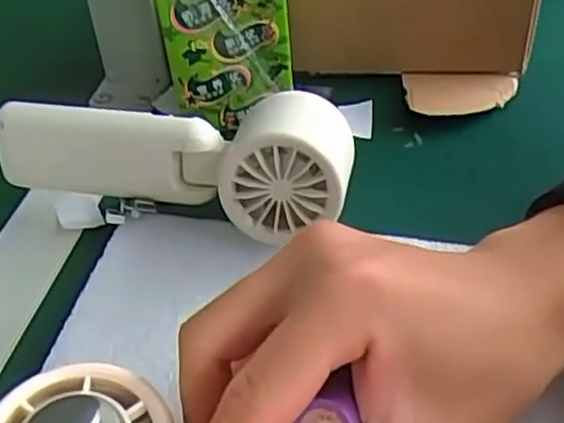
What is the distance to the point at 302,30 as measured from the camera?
41.0 cm

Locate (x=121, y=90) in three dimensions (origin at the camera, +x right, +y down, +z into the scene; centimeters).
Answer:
(-9.7, -7.3, 43.1)

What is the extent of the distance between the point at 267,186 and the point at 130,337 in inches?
3.33

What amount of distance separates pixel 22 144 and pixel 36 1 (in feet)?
1.705

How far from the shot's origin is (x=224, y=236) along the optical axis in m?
0.329

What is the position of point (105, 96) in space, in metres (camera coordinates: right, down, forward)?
(-0.107, -0.069, 0.432)

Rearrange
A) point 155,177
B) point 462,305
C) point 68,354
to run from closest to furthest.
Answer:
point 462,305 → point 68,354 → point 155,177

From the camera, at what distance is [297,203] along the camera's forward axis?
0.308 metres

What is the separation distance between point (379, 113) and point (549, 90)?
0.330 feet

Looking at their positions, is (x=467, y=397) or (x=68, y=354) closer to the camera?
(x=467, y=397)

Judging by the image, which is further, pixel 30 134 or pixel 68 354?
pixel 30 134

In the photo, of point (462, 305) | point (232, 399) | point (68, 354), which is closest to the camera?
point (232, 399)

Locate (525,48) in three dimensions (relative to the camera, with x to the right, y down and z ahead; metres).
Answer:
(0.139, -0.093, 0.410)

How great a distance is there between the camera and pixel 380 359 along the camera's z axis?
0.187 metres

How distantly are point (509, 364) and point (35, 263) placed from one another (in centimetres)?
23.4

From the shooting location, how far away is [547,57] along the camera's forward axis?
1.396 ft

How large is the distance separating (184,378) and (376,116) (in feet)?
0.774

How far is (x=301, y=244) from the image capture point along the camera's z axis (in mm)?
204

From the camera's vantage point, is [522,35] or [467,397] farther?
[522,35]

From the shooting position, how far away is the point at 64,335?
29.1 centimetres

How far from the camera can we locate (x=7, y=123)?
0.332 meters

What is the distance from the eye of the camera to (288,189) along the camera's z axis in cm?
30.5
